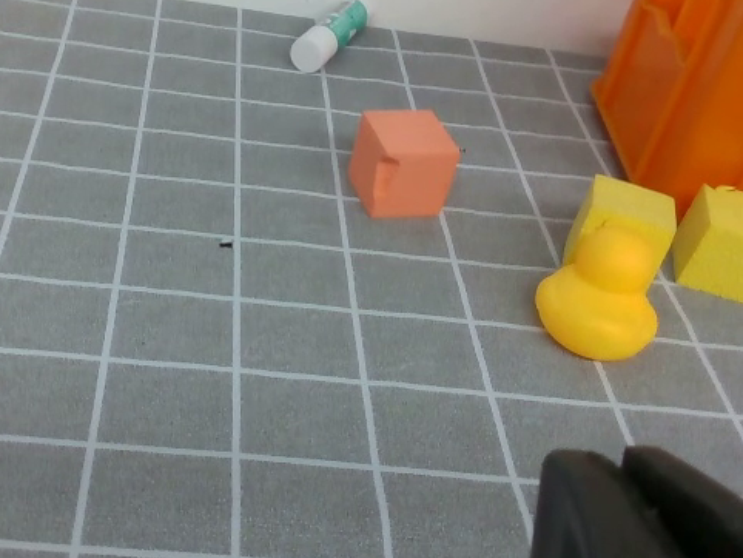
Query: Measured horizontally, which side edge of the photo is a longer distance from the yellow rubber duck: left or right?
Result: left
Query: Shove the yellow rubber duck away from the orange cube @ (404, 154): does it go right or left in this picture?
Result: right
